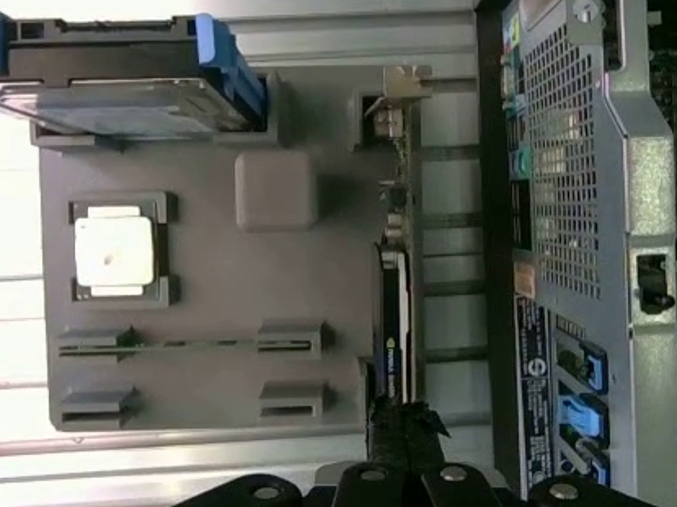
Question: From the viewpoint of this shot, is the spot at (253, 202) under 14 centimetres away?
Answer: No

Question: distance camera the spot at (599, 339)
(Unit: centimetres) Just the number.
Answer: 23.7

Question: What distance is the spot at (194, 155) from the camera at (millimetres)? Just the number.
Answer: 369

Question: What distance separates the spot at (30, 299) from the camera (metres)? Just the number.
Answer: 0.384

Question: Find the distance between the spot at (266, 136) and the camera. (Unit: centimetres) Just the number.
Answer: 33.1

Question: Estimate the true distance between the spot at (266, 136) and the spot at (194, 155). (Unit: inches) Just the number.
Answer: 2.3

